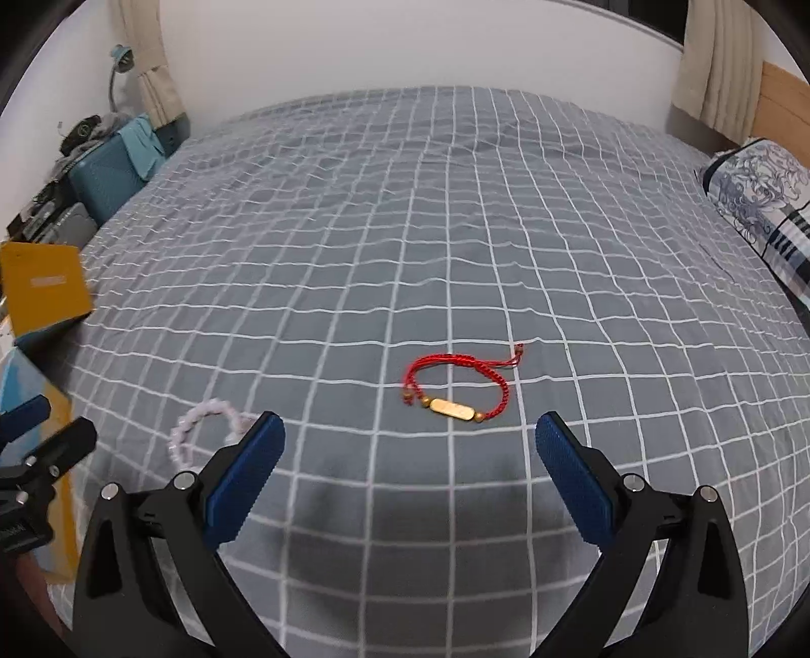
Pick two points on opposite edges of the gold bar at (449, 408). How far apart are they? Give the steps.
Physical span ≈ 3.0 cm
Edges: (430, 403), (474, 415)
Apparent span = √((474 - 430)² + (415 - 403)²) = 46 px
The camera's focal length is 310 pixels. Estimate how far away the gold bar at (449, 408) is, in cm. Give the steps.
Depth = focal length · physical span / apparent span = 310 · 3.0 / 46 = 20.2 cm
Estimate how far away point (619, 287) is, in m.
0.289
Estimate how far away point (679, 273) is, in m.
0.300
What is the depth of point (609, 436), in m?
0.182
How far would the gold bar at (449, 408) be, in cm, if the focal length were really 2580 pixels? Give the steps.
Depth = focal length · physical span / apparent span = 2580 · 3.0 / 46 = 168.3 cm
